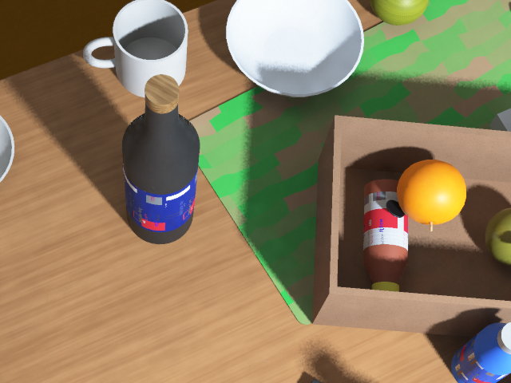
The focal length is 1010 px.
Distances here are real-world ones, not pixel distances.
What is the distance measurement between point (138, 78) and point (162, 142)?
25.3cm

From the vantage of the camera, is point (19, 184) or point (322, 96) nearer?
point (19, 184)

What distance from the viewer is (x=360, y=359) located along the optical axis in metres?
1.118

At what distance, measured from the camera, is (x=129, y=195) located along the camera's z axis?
105.5cm

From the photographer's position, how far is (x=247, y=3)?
4.067ft

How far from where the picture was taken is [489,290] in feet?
3.793

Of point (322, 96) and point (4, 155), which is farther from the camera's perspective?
point (322, 96)

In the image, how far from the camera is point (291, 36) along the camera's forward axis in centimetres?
125.8

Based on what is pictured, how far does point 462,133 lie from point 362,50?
185 mm

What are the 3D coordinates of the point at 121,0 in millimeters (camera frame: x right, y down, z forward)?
(-278, -397, 2106)

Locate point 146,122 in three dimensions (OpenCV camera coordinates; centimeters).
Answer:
(-10.0, -6.3, 92.7)

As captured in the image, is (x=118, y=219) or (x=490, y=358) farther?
(x=118, y=219)

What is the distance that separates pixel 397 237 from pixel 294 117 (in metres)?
0.205

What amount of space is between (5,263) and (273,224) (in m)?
0.303

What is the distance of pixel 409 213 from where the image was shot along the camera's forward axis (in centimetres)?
110.0

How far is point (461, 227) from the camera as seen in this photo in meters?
1.182

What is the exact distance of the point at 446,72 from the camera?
1.264 m
